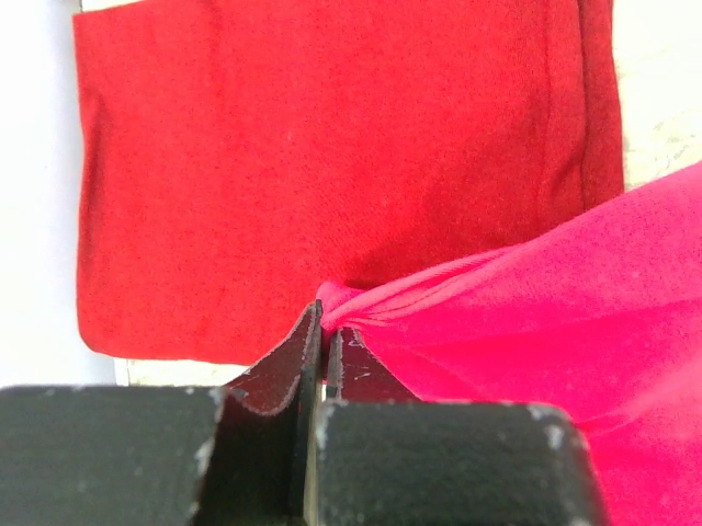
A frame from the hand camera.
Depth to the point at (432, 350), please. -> approximately 16.1 cm
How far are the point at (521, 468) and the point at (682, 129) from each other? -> approximately 18.4 cm
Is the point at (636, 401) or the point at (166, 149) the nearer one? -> the point at (636, 401)
